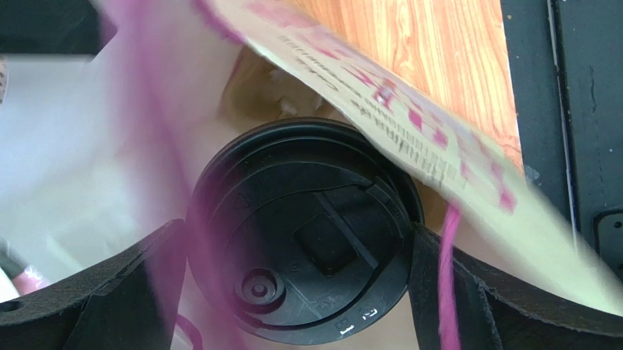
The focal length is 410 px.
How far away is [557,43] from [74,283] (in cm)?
37.7

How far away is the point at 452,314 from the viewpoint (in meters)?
0.106

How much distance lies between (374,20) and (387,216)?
0.873 ft

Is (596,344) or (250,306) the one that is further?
(250,306)

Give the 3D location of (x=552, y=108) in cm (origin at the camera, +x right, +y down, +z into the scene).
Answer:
(20.7, -5.7, 35.6)

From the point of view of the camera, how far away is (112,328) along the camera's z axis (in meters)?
0.087

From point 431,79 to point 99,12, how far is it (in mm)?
294

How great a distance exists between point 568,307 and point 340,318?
7.9cm

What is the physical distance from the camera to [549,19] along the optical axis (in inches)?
13.21

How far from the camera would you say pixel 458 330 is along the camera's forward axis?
10.2 cm

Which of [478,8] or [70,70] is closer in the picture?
[70,70]

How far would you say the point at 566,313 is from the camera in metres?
0.073

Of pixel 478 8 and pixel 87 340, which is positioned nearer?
pixel 87 340

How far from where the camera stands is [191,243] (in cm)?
13.7

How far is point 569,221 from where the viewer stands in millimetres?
373

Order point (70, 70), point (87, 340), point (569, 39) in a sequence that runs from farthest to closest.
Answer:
point (569, 39)
point (70, 70)
point (87, 340)

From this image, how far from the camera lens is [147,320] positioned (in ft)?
0.350

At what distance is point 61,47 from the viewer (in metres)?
0.110

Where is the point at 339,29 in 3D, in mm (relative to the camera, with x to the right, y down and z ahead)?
(24, -127, 360)

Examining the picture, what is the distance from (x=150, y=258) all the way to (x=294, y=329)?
0.061 metres

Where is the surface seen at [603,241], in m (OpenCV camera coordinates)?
(0.254, 0.058, 0.359)

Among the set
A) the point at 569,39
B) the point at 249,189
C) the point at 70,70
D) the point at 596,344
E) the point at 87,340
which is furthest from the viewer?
the point at 569,39

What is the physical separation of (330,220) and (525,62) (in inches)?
11.74
